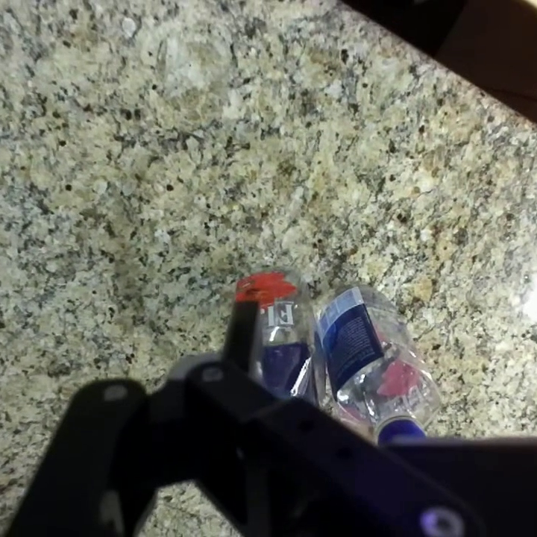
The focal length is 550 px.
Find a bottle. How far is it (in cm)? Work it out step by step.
Location: (385, 392)
Edges: (331, 388), (414, 347)
Size in the image = sqrt((414 - 331)^2 + (388 - 347)^2) = 93 px
Actual size ≈ 6.4 cm
Depth = focal length * actual size / size in the image = 550 * 6.4 / 93 = 37.8 cm
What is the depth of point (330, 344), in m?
0.409
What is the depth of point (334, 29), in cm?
38.9
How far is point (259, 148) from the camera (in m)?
0.417
